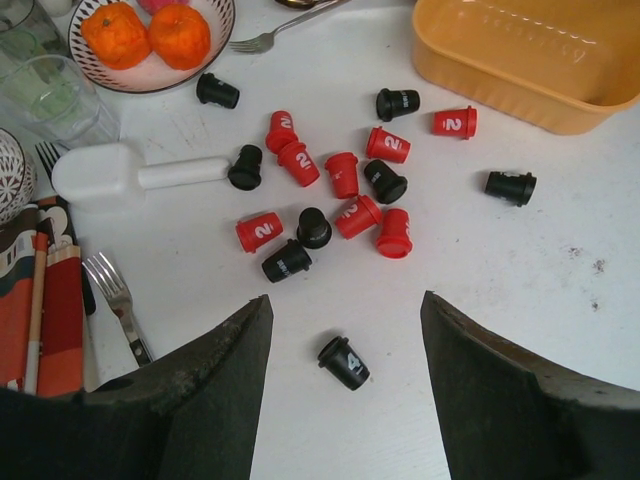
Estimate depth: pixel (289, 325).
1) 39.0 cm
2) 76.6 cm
1)
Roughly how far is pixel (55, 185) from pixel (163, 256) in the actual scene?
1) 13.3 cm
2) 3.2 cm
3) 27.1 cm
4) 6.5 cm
1)
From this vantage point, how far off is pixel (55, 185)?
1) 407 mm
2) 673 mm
1)
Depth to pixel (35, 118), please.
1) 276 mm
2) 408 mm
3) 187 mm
2)
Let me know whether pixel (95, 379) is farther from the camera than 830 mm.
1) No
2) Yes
1)
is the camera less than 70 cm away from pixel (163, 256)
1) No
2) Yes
2)
